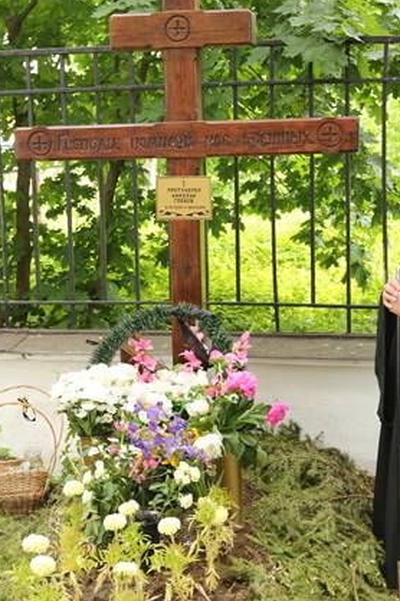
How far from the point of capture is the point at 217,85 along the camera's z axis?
19.1ft

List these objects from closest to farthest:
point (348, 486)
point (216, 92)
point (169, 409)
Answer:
point (169, 409) → point (348, 486) → point (216, 92)

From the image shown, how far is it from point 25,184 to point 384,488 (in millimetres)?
3362

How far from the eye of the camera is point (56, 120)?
6.84 m

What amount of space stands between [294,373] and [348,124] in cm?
142

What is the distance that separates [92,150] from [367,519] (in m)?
2.12

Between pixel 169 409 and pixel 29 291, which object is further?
pixel 29 291

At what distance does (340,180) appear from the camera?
666 cm

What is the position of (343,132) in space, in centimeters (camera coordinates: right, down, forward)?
(63, -73, 474)

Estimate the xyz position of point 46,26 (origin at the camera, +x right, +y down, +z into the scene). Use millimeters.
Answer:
(-978, -1750, 6987)

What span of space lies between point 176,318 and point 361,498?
1.20 m

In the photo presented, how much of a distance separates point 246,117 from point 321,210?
33.0 inches

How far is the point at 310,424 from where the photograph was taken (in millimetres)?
5608

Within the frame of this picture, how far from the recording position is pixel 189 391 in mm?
4344

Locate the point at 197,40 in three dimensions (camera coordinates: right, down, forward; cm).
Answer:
(-1, -115, 483)

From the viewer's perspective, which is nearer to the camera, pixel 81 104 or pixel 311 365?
pixel 311 365

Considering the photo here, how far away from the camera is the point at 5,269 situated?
6.14m

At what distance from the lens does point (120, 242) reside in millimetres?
7040

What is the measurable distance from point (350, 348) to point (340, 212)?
60.5 inches

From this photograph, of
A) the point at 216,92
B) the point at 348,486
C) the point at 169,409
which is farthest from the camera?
the point at 216,92

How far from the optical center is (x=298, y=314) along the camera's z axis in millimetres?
8477

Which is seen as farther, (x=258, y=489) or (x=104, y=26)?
(x=104, y=26)

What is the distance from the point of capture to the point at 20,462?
5785 millimetres
